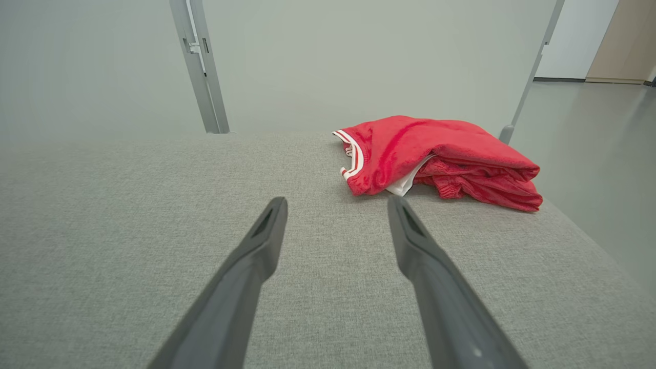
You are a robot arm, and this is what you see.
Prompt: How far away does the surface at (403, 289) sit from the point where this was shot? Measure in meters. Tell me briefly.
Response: From the lens, the surface at (403, 289) is about 0.206 meters away.

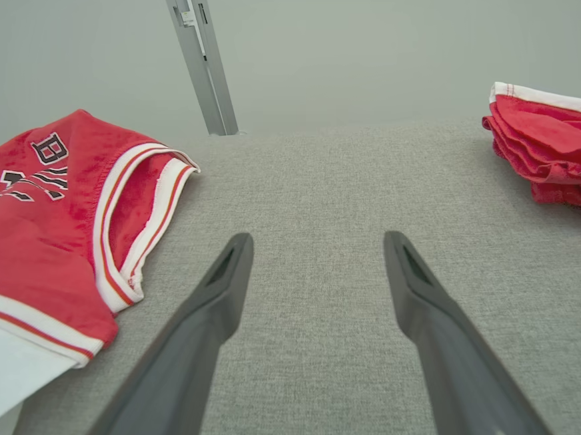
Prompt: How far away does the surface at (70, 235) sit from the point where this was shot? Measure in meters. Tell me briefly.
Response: From the lens, the surface at (70, 235) is about 0.249 meters away.

